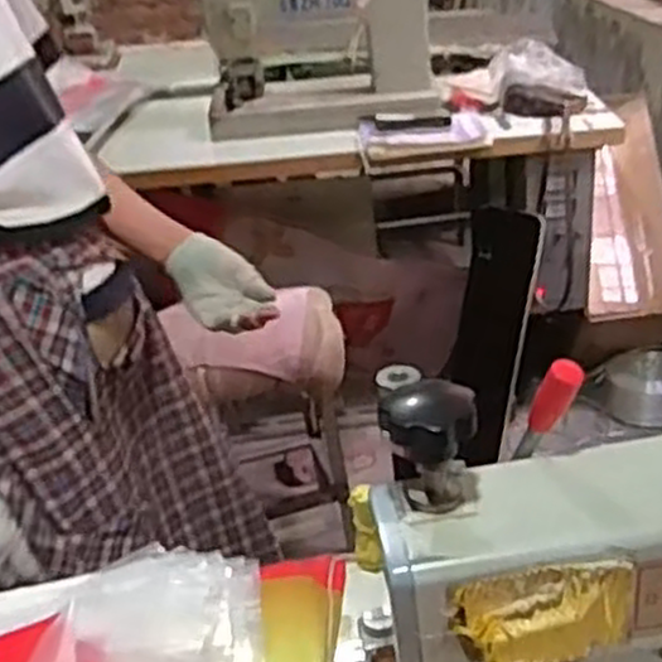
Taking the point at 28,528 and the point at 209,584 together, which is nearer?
the point at 209,584

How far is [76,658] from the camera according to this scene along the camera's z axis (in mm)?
627

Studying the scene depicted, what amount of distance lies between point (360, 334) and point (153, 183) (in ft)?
2.010

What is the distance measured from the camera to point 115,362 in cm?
102.0

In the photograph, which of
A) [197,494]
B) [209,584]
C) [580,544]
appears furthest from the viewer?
[197,494]

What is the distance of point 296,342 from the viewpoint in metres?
1.714

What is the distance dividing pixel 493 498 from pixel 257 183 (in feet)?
5.956

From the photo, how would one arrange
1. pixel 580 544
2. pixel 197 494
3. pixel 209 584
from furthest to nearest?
pixel 197 494
pixel 209 584
pixel 580 544

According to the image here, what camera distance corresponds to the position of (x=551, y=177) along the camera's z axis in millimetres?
2048

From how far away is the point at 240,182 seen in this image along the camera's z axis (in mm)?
2200

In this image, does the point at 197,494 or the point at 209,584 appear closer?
the point at 209,584

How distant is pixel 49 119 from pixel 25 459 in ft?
1.097

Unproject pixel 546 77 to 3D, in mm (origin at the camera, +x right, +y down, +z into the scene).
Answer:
(492, -560, 2162)

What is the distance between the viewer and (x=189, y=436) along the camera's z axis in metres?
1.188

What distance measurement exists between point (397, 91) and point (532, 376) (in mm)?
804

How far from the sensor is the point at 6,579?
89.5 centimetres

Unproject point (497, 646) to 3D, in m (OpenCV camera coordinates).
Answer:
(0.079, 0.151, 0.424)

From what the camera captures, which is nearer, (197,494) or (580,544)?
(580,544)

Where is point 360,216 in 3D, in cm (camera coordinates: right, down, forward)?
(7.6, -26.0, 226.5)

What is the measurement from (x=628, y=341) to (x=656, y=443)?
1967mm

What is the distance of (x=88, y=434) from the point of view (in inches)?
38.58

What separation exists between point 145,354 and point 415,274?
1.311 m

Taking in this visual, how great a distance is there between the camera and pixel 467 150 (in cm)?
198.5
